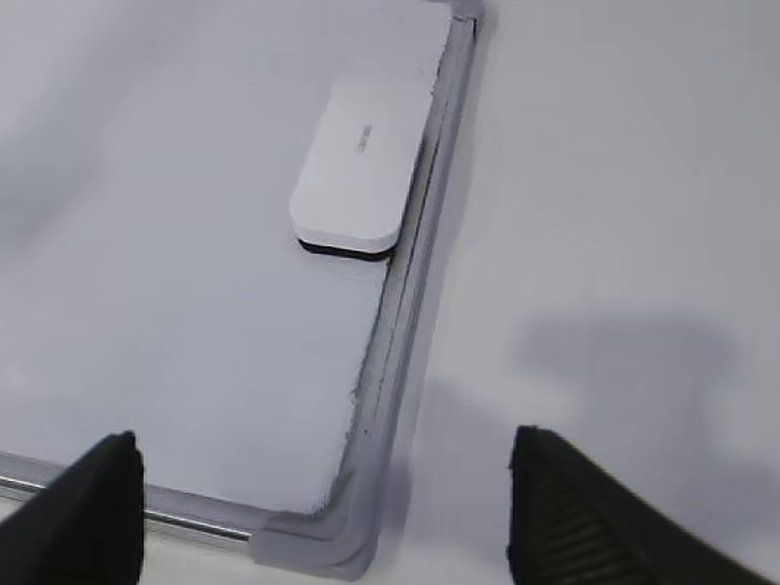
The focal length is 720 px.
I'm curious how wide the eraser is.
About 2.4 inches.
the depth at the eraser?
About 15.8 inches.
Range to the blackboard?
About 14.5 inches.
